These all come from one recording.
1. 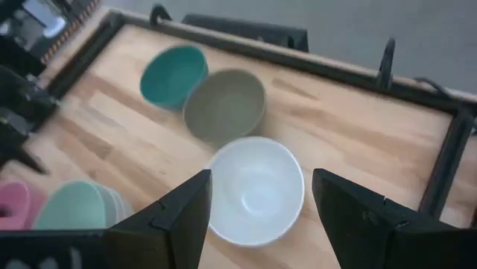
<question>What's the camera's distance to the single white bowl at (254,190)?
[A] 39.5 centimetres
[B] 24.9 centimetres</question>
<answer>[A]</answer>
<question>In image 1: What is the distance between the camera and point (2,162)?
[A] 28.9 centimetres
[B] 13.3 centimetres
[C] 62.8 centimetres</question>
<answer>[C]</answer>
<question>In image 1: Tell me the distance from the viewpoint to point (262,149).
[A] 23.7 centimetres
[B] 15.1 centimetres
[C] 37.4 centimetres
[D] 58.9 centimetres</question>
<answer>[C]</answer>
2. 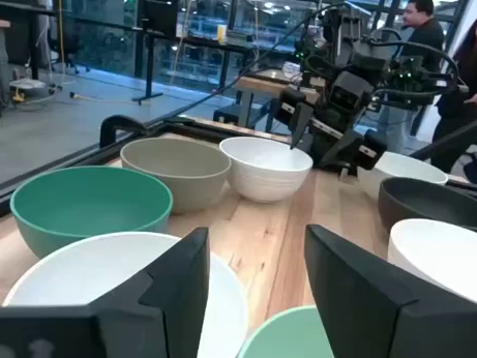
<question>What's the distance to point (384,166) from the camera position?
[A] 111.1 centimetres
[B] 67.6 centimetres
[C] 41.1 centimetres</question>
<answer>[B]</answer>
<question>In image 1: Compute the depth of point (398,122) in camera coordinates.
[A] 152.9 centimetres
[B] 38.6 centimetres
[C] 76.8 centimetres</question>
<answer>[B]</answer>
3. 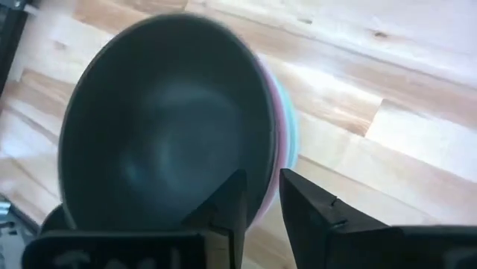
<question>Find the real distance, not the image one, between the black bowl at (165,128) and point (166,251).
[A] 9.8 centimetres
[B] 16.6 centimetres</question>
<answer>[B]</answer>
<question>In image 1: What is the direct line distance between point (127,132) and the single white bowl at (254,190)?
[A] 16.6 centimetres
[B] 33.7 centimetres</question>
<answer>[B]</answer>
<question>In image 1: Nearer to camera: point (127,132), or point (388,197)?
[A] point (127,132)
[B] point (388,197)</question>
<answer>[B]</answer>
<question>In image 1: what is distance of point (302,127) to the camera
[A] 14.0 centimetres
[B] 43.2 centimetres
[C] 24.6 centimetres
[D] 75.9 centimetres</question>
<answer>[B]</answer>
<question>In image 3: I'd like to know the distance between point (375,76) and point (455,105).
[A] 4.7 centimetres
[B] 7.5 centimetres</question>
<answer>[B]</answer>
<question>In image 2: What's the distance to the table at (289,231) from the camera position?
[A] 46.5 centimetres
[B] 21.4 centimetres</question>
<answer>[A]</answer>
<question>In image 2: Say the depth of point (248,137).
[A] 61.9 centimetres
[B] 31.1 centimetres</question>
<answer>[A]</answer>
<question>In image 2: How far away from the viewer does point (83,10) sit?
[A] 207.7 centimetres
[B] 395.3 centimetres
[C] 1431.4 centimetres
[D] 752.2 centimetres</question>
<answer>[B]</answer>
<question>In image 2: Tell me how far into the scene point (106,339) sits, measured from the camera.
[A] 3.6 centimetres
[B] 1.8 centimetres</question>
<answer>[A]</answer>
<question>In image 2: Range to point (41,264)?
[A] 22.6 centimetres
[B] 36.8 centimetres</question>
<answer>[A]</answer>
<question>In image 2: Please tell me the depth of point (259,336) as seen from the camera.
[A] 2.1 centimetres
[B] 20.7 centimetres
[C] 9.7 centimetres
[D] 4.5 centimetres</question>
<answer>[B]</answer>
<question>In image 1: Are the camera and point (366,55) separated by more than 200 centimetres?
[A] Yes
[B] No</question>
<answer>[B]</answer>
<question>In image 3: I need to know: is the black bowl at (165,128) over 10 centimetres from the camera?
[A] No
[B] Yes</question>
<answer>[B]</answer>
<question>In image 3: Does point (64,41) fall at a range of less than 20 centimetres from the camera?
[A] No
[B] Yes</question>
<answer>[A]</answer>
